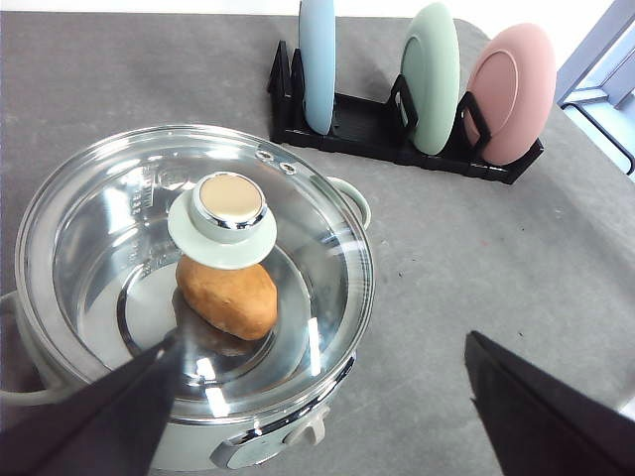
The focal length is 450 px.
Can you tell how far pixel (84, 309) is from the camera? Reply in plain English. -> I'd say 360 mm.
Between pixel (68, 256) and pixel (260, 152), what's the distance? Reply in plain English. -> 168 mm or so.
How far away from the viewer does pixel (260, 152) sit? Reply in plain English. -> Estimated at 393 mm.
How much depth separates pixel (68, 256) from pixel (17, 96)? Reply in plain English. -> Roughly 206 mm.
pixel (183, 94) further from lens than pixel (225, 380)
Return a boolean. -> True
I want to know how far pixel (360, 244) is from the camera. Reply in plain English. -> 380 mm or so.
